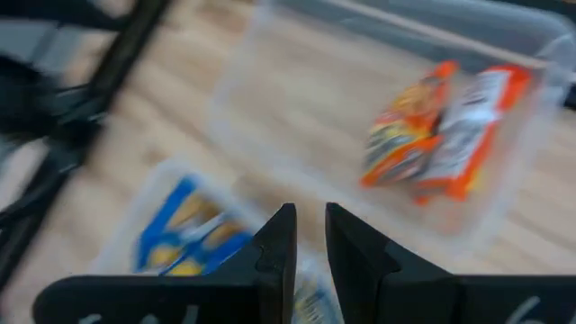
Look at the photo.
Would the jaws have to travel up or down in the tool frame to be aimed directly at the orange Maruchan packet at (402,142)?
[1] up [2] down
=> [2] down
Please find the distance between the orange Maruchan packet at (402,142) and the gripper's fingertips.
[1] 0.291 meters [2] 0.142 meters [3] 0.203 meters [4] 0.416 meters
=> [3] 0.203 meters
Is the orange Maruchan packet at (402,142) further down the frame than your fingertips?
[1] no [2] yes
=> [1] no
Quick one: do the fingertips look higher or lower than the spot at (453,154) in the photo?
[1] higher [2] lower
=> [2] lower
